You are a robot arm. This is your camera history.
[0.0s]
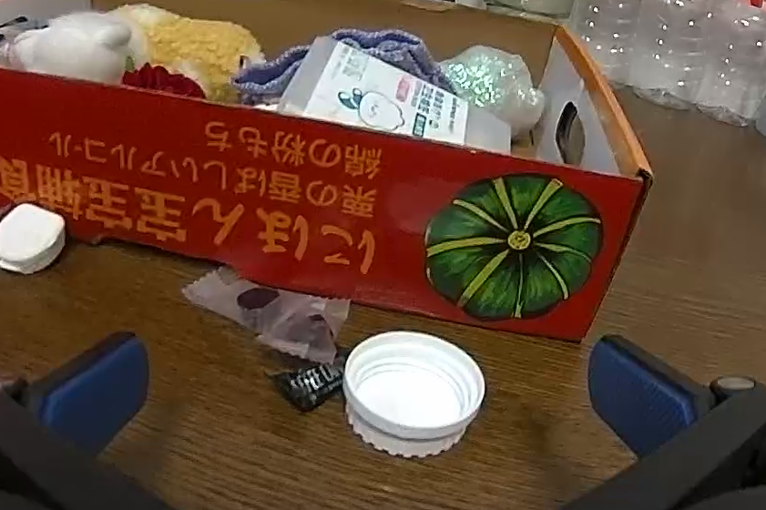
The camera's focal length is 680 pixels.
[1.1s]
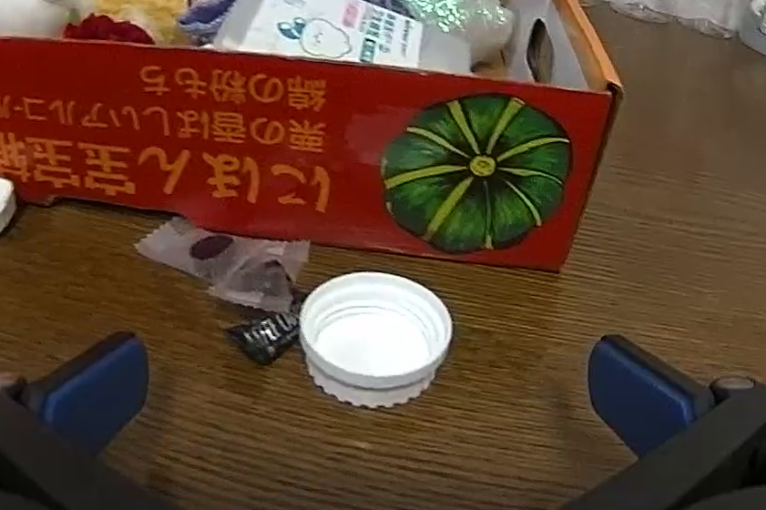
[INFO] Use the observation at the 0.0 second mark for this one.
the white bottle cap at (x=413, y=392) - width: 4.0 cm
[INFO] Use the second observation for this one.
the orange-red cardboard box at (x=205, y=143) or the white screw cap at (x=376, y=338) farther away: The orange-red cardboard box
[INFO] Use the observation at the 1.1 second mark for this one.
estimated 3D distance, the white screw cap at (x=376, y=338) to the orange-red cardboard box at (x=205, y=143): 8.5 cm
